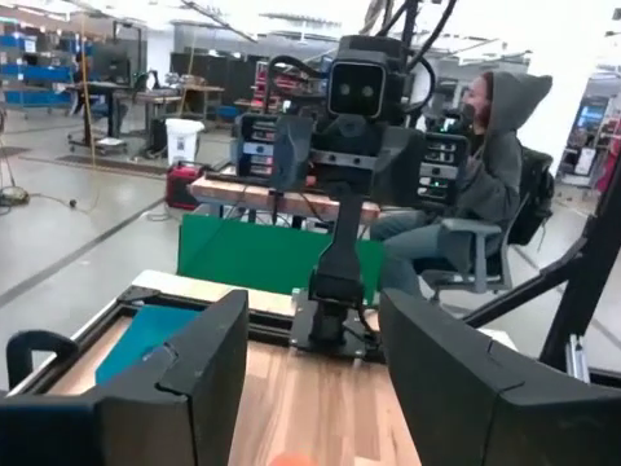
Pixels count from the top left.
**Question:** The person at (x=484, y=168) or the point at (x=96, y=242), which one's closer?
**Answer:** The person at (x=484, y=168), it seems.

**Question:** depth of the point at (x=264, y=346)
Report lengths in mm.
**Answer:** I'd say 702 millimeters.

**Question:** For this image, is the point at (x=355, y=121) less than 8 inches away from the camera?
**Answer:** no

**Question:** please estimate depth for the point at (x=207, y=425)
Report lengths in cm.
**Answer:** It's 6.5 centimeters away.

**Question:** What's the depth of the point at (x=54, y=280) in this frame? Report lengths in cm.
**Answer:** Its depth is about 245.7 centimeters.

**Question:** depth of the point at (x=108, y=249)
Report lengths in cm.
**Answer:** I'd say 297.3 centimeters.

